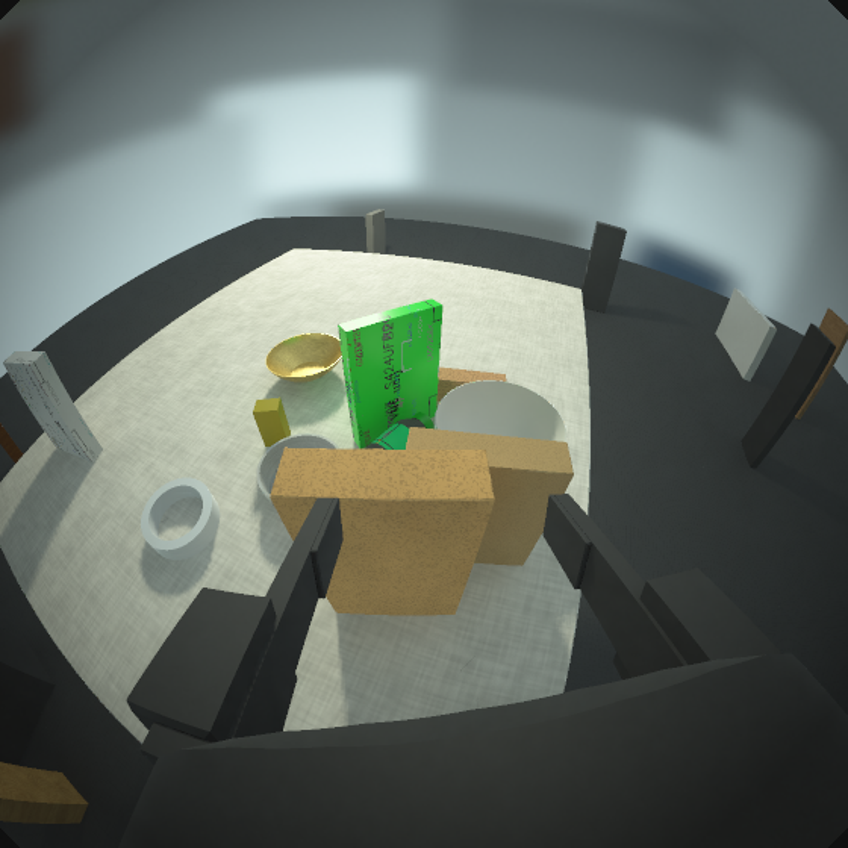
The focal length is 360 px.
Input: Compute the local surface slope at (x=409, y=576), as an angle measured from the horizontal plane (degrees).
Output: 90
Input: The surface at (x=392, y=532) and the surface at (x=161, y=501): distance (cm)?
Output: 34.3
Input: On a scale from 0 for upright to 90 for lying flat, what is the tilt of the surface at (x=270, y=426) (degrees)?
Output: 0
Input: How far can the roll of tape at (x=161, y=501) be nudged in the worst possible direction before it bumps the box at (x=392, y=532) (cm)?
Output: 15.6
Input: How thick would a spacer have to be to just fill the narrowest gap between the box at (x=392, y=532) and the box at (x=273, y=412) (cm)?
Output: 20.0
